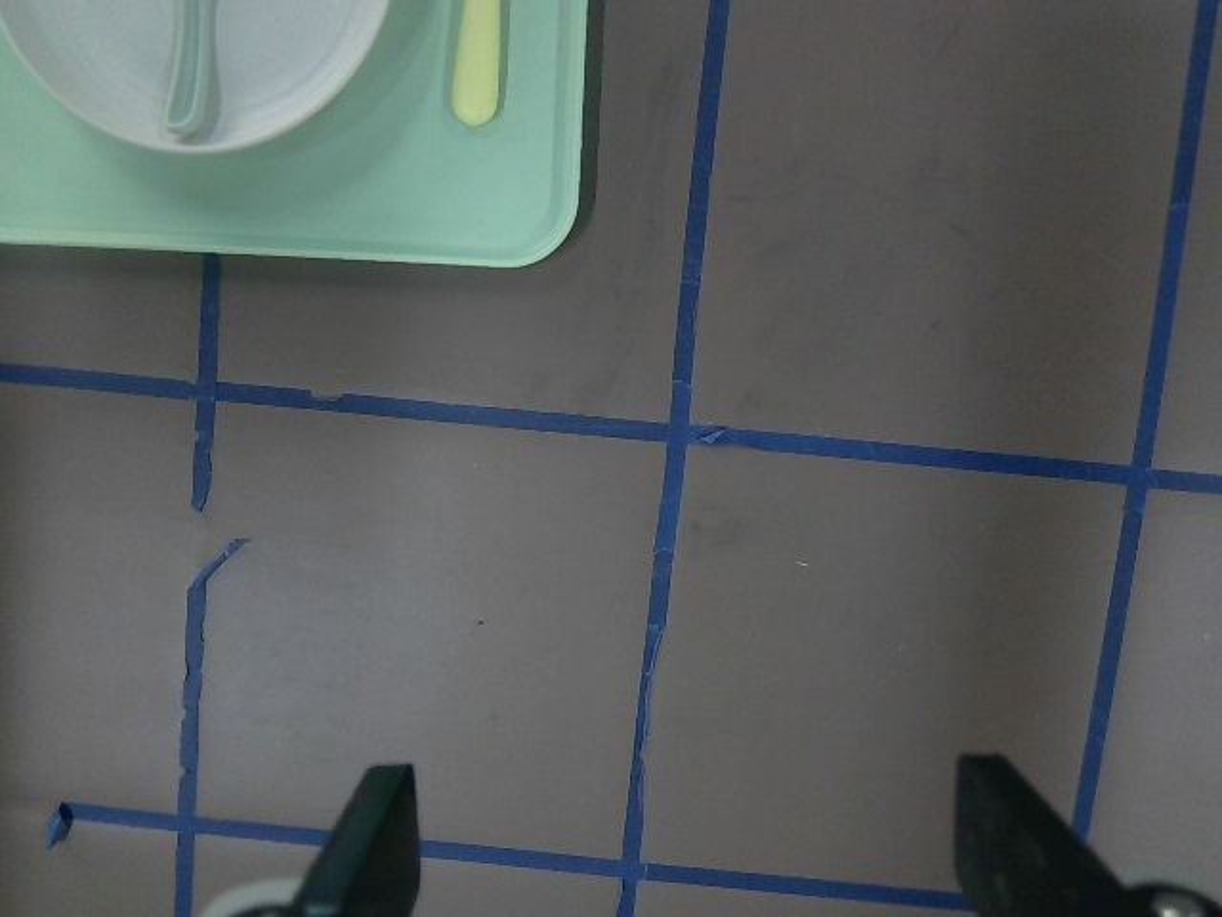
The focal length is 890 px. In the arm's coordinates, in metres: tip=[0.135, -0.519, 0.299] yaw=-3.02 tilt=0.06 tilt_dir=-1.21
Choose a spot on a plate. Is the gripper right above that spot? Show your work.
Plate: at (287, 58)
Where the gripper would land: (652, 545)
Gap right in the picture ≈ -0.174 m
Gap up in the picture ≈ 0.249 m
Picture right, in the arm's axes = (cos(yaw), sin(yaw)) = (cos(-3.02), sin(-3.02)) = (-0.993, -0.121)
Picture up, in the arm's axes = (-sin(yaw), cos(yaw)) = (0.121, -0.993)
Move = gap right × picture right + gap up × picture up = -0.174 × (-0.993, -0.121) + 0.249 × (0.121, -0.993) = (0.203, -0.226) m
New position = tip + move = (0.135, -0.519) + (0.203, -0.226) = (0.338, -0.745) m
Distance to move = √(0.203² + (-0.226)²) = 0.304 m
Lined up (within 0.02 m)? 0.304 ≥ 0.02, so no
